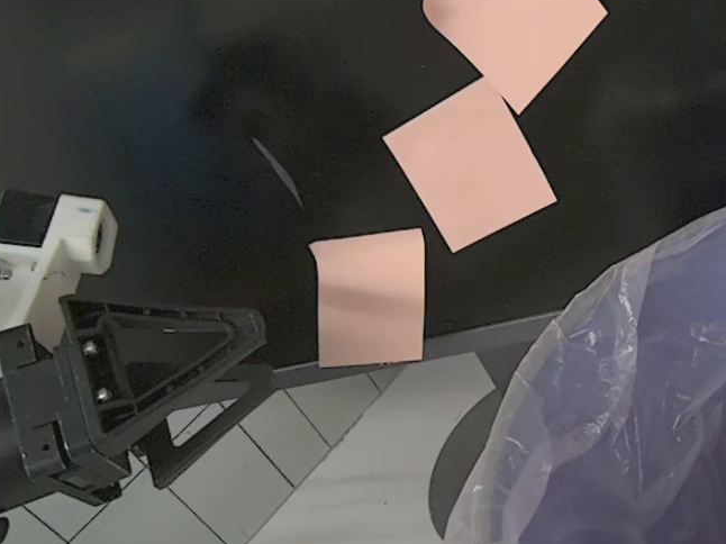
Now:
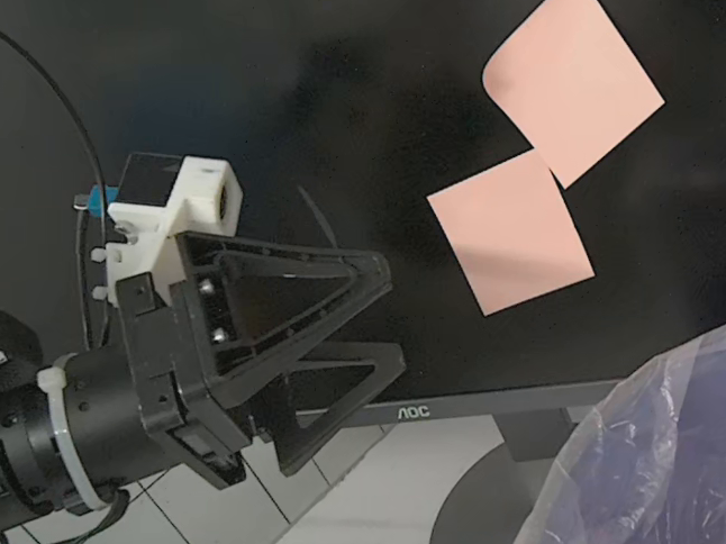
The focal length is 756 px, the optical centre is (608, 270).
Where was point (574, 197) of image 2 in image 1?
[529, 122]
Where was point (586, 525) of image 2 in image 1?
[550, 432]
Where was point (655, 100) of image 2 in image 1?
[598, 11]
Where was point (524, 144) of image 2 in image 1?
[473, 72]
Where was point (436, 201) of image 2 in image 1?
[392, 140]
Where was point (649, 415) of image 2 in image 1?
[608, 322]
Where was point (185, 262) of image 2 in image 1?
moved
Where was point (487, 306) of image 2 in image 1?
[454, 243]
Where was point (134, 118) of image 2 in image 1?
[82, 86]
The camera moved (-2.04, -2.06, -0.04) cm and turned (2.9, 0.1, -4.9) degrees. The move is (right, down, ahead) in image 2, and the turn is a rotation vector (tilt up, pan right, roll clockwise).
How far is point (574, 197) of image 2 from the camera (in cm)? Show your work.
Match in image 1: (529, 122)
Lens distortion: small, but non-square pixels can throw off triangulation
Estimated depth ≈ 43.0 cm
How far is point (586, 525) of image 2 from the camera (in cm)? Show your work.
Match in image 1: (550, 432)
Lens distortion: small, but non-square pixels can throw off triangulation
Estimated depth ≈ 29.3 cm
